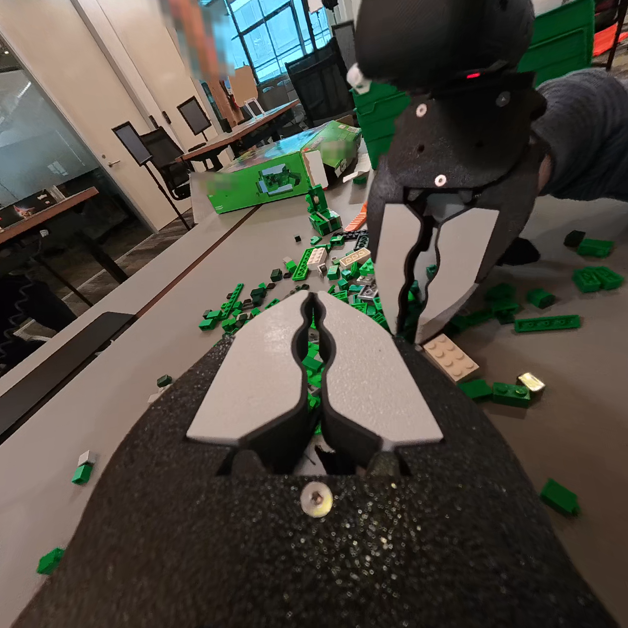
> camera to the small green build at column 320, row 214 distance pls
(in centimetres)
About 38.7 centimetres
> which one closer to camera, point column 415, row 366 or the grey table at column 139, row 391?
Point column 415, row 366
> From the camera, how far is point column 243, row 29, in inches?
About 184.2 inches
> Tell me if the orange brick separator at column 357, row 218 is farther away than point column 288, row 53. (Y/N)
N
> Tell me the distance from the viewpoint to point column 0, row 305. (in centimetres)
About 112.6 centimetres
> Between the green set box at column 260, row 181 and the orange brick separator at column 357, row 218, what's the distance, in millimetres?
About 283 millimetres
